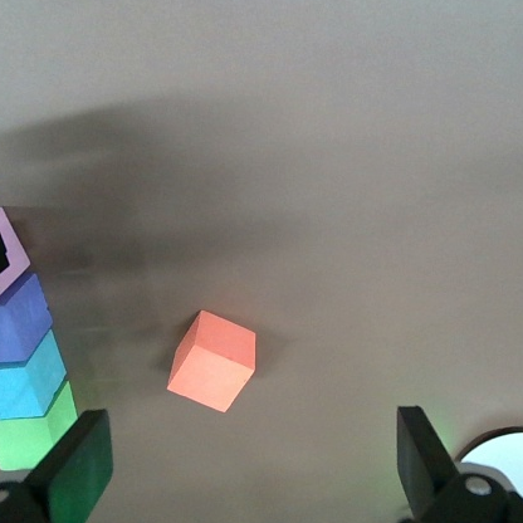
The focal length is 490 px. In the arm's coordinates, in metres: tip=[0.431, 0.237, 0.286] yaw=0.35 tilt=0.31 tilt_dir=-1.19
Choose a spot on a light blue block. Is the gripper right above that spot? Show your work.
Light blue block: pixel (10, 391)
Spot straight below the gripper: (268, 168)
Offset right in the image ≈ -0.237 m
Offset up in the image ≈ -0.186 m
Image right, in the arm's axes = (cos(yaw), sin(yaw)) = (cos(0.35), sin(0.35)) = (0.939, 0.343)
Image up, in the arm's axes = (-sin(yaw), cos(yaw)) = (-0.343, 0.939)
Move = offset right × image right + offset up × image up = -0.237 × (0.939, 0.343) + (-0.186) × (-0.343, 0.939) = (-0.159, -0.256) m
Target = tip + move = (0.431, 0.237) + (-0.159, -0.256) = (0.272, -0.019) m
Length of the move = √((-0.159)² + (-0.256)²) = 0.301 m
Lined up (within 0.02 m)? 0.301 ≥ 0.02, so no
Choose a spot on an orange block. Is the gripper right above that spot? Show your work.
Orange block: pixel (214, 360)
Spot straight below the gripper: (268, 168)
Offset right in the image ≈ -0.051 m
Offset up in the image ≈ -0.161 m
Image right, in the arm's axes = (cos(yaw), sin(yaw)) = (cos(0.35), sin(0.35)) = (0.939, 0.343)
Image up, in the arm's axes = (-sin(yaw), cos(yaw)) = (-0.343, 0.939)
Move = offset right × image right + offset up × image up = -0.051 × (0.939, 0.343) + (-0.161) × (-0.343, 0.939) = (0.007, -0.169) m
Target = tip + move = (0.431, 0.237) + (0.007, -0.169) = (0.438, 0.068) m
Length of the move = √(0.007² + (-0.169)²) = 0.169 m
Lined up (within 0.02 m)? 0.169 ≥ 0.02, so no
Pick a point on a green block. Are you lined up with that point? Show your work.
Green block: pixel (24, 441)
Spot straight below the gripper: (268, 168)
Offset right in the image ≈ -0.242 m
Offset up in the image ≈ -0.251 m
Image right, in the arm's axes = (cos(yaw), sin(yaw)) = (cos(0.35), sin(0.35)) = (0.939, 0.343)
Image up, in the arm's axes = (-sin(yaw), cos(yaw)) = (-0.343, 0.939)
Move = offset right × image right + offset up × image up = -0.242 × (0.939, 0.343) + (-0.251) × (-0.343, 0.939) = (-0.141, -0.319) m
Target = tip + move = (0.431, 0.237) + (-0.141, -0.319) = (0.290, -0.082) m
Length of the move = √((-0.141)² + (-0.319)²) = 0.349 m
Lined up (within 0.02 m)? 0.349 ≥ 0.02, so no
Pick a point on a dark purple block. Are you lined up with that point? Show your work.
Dark purple block: pixel (6, 326)
Spot straight below the gripper: (268, 168)
Offset right in the image ≈ -0.224 m
Offset up in the image ≈ -0.116 m
Image right, in the arm's axes = (cos(yaw), sin(yaw)) = (cos(0.35), sin(0.35)) = (0.939, 0.343)
Image up, in the arm's axes = (-sin(yaw), cos(yaw)) = (-0.343, 0.939)
Move = offset right × image right + offset up × image up = -0.224 × (0.939, 0.343) + (-0.116) × (-0.343, 0.939) = (-0.171, -0.186) m
Target = tip + move = (0.431, 0.237) + (-0.171, -0.186) = (0.260, 0.051) m
Length of the move = √((-0.171)² + (-0.186)²) = 0.253 m
Lined up (within 0.02 m)? 0.253 ≥ 0.02, so no
